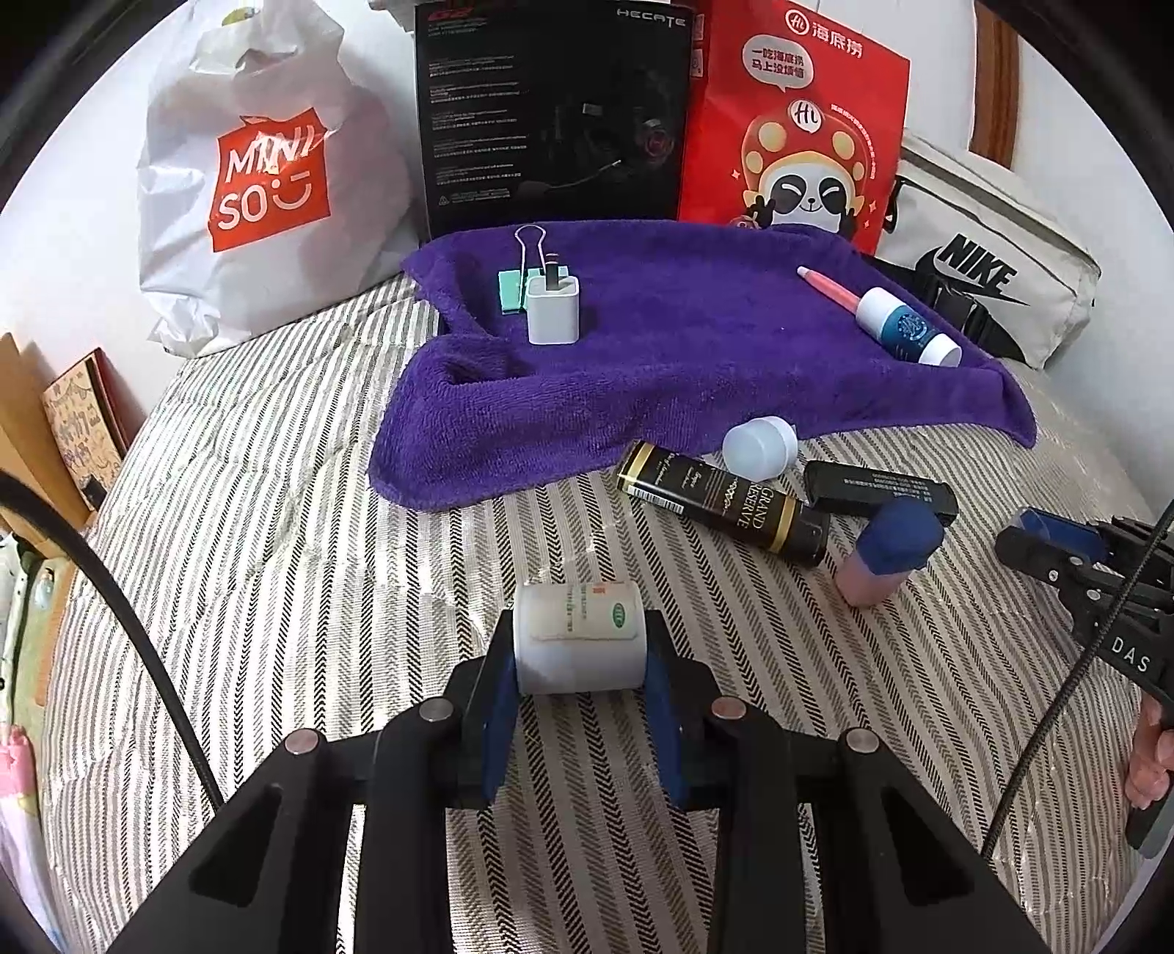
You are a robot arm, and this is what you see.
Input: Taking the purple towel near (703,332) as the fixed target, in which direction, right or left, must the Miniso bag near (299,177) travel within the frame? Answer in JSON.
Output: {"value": "right"}
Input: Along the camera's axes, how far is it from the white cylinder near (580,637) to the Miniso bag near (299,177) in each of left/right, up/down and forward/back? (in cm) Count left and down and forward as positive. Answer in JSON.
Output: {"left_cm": 16.7, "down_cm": -22.6, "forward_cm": 7.4}
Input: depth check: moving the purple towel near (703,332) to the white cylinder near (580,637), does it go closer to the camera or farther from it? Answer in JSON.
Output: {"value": "closer"}
